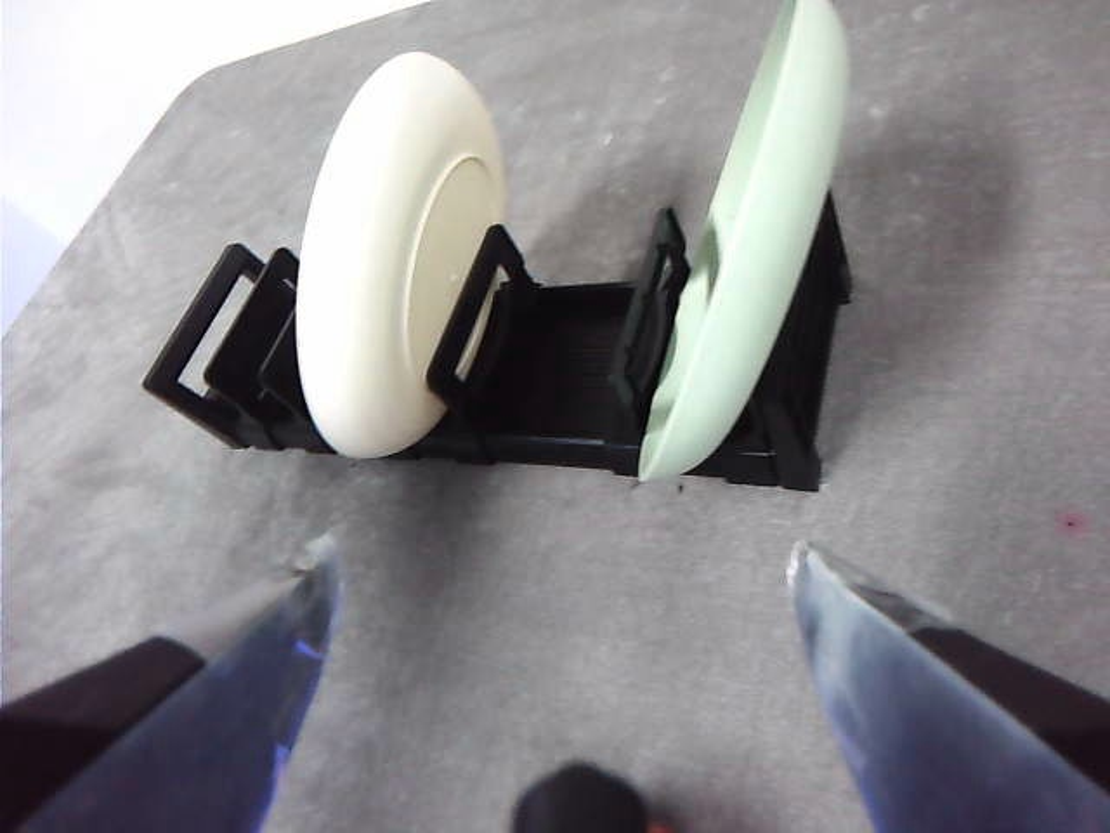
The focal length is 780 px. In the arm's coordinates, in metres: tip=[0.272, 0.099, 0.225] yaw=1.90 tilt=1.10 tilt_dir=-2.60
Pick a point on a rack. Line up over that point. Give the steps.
Rack: pixel (573, 372)
Spot straight below the gripper: (784, 828)
Error right in the image ≈ -0.075 m
Error up in the image ≈ 0.235 m
Image right, in the arm's axes = (cos(yaw), sin(yaw)) = (cos(1.90), sin(1.90)) = (-0.323, 0.946)
Image up, in the arm's axes = (-sin(yaw), cos(yaw)) = (-0.946, -0.323)
Move = error right · image right + error up · image up = -0.075 · (-0.323, 0.946) + 0.235 · (-0.946, -0.323) = (-0.198, -0.147) m
Target = tip + move = (0.272, 0.099) + (-0.198, -0.147) = (0.074, -0.048) m
Distance to move = √((-0.198)² + (-0.147)²) = 0.247 m
Already lined up (within 0.02 m)? 0.247 ≥ 0.02, so no
